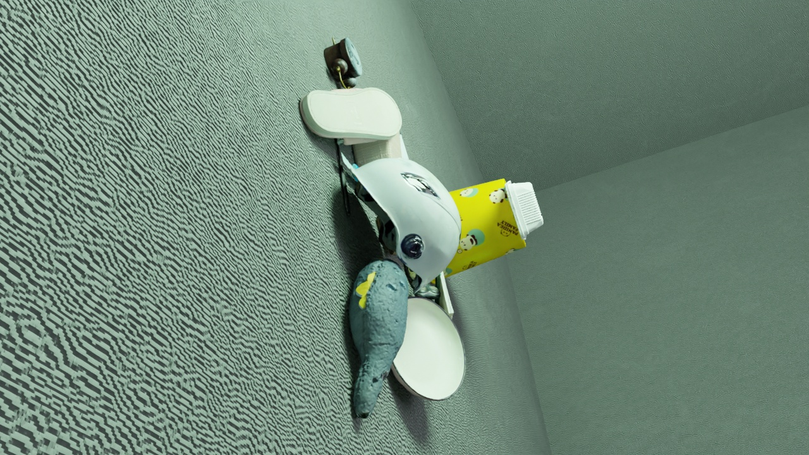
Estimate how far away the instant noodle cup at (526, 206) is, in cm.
139.0
